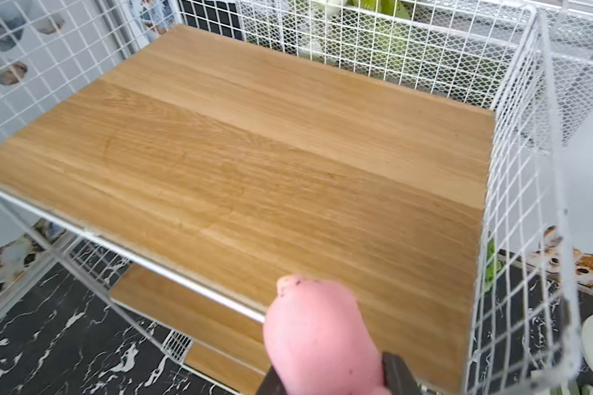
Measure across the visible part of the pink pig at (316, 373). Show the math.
Real size ≈ 2.4 cm
Edges: (280, 377), (381, 368)
Size in pixels = √((381 − 280)² + (377 − 368)²) = 101 px
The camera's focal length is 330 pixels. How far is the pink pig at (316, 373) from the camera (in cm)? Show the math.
Depth = focal length × real size ÷ size in pixels = 330 × 2.4 ÷ 101 = 7.8 cm
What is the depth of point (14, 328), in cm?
52.9
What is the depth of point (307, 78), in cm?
26.3
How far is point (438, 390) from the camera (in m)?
0.136
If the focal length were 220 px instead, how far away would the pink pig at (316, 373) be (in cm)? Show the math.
Depth = focal length × real size ÷ size in pixels = 220 × 2.4 ÷ 101 = 5.2 cm
